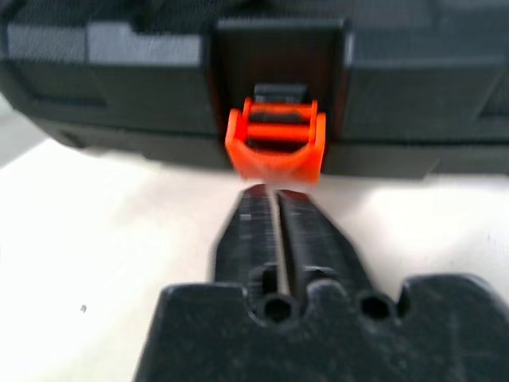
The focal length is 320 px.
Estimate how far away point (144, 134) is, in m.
0.114
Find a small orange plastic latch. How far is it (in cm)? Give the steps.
Location: (299, 165)
Edges: (226, 137), (324, 142)
Span in pixels = √((324 − 226)² + (142 − 137)²) = 98 px
Real span ≈ 2.9 cm
Depth = focal length × real span / span in pixels = 320 × 2.9 / 98 = 9.5 cm
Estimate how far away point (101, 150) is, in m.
0.146
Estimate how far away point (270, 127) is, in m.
0.094
